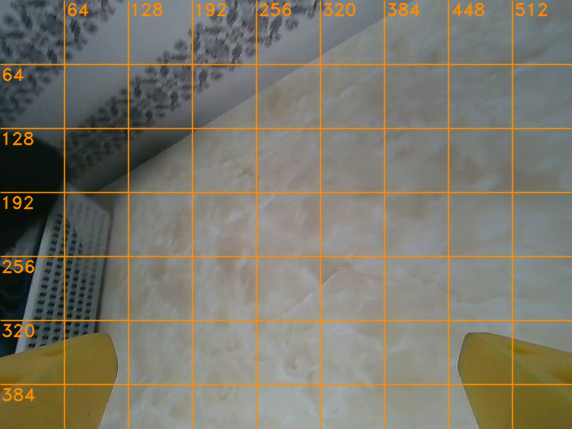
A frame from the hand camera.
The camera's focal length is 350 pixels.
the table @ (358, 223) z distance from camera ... 12.0 inches
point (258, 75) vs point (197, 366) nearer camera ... point (197, 366)
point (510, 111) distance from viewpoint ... 10.1 inches
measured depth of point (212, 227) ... 16.8 inches
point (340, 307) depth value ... 11.4 inches
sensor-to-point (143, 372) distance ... 16.5 inches
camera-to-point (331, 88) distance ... 14.8 inches
